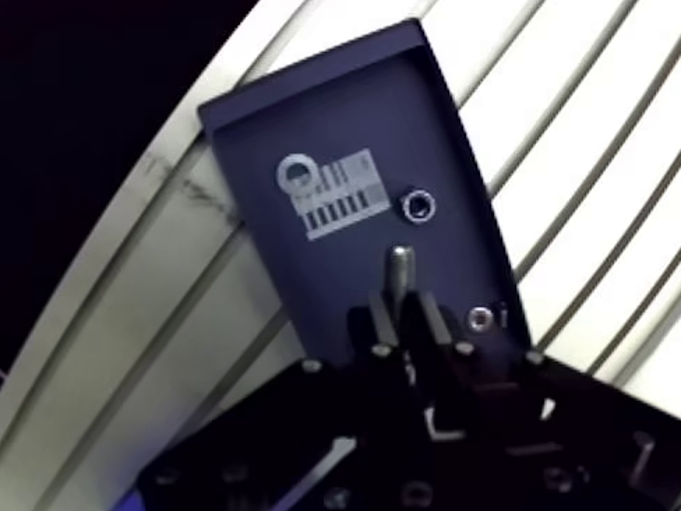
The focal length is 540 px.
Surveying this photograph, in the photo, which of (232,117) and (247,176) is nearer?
(232,117)

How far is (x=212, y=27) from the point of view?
1.13 metres

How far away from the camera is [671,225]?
32.7 cm

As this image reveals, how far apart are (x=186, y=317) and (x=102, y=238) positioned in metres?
0.07

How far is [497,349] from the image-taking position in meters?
0.33

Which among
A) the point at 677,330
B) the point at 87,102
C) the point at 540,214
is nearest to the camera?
the point at 540,214

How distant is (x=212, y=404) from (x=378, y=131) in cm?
20.1

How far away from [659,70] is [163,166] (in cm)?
33.1

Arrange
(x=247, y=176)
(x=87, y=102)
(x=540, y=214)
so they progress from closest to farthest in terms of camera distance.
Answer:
(x=247, y=176), (x=540, y=214), (x=87, y=102)

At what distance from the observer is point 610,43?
0.30m

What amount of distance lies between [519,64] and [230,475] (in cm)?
28.5

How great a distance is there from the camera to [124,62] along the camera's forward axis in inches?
44.51

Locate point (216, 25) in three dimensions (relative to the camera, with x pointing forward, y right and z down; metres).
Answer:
(1.125, -0.276, -0.529)

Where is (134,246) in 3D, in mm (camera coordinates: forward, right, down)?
(306, -124, -6)

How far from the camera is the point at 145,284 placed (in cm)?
30.8

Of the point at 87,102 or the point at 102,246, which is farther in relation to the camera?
the point at 87,102

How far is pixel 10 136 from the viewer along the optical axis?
1151 millimetres

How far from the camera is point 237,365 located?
0.33 meters

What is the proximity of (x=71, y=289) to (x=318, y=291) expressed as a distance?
0.15 m

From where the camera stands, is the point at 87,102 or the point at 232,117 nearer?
the point at 232,117

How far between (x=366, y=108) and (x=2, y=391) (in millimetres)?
309

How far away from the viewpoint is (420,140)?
296 mm

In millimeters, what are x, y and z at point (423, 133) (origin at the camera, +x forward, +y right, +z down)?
(295, 47, -69)
